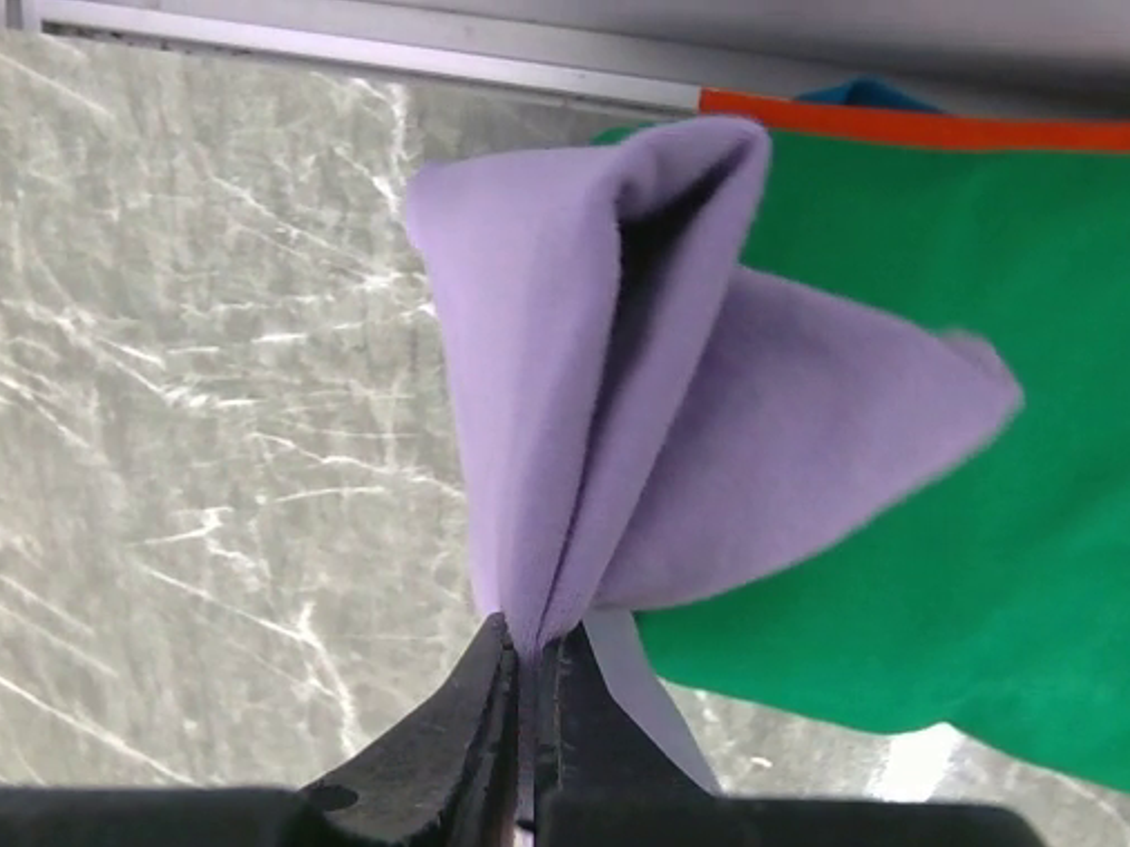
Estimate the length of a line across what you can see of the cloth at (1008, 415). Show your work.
Actual size ≈ 19.0 cm
Opposite edges: (936, 721), (1070, 153)
Size in pixels = √((1070 − 936)² + (721 − 153)²) = 584 px
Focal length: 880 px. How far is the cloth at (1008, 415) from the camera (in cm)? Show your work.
Distance from the camera = focal length × actual size / size in pixels = 880 × 19.0 / 584 = 28.6 cm
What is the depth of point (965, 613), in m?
0.295
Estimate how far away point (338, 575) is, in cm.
42.2
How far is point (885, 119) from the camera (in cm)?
28.8
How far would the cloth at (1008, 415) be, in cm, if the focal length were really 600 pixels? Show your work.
Distance from the camera = focal length × actual size / size in pixels = 600 × 19.0 / 584 = 19.5 cm
